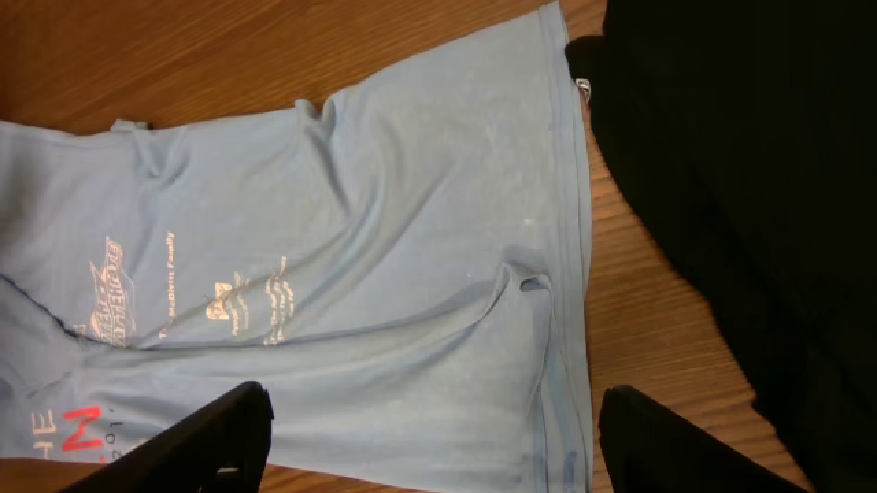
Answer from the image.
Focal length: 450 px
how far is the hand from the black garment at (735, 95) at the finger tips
11.5 in.

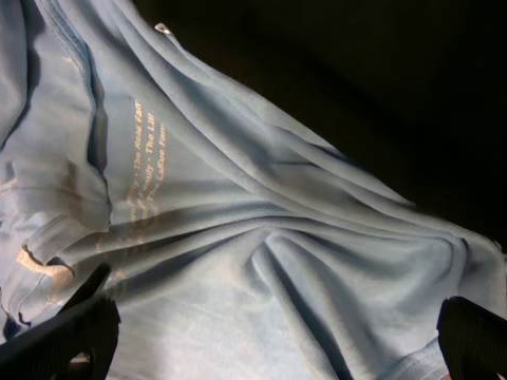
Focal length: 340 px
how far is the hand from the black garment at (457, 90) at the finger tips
4.6 in.

